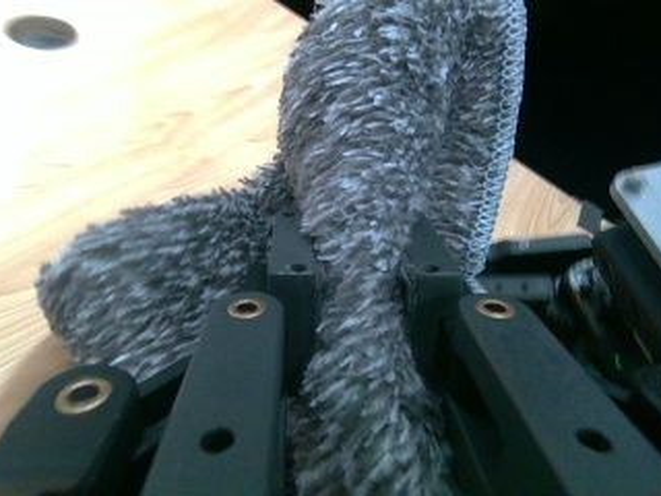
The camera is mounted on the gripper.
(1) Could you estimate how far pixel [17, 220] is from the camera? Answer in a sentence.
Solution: Pixel [17, 220] sits 24.1 centimeters from the camera.
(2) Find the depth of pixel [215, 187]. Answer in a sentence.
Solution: The range from the camera to pixel [215, 187] is 30.2 centimeters.
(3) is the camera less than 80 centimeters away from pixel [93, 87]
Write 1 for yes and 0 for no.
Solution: 1
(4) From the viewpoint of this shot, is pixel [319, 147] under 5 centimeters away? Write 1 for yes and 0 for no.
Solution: 0
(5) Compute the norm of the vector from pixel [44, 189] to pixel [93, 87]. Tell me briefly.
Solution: Straight-line distance, pixel [44, 189] to pixel [93, 87]: 10.6 centimeters.
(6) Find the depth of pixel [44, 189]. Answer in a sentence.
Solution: Seen from the camera, pixel [44, 189] lies at a depth of 25.9 centimeters.
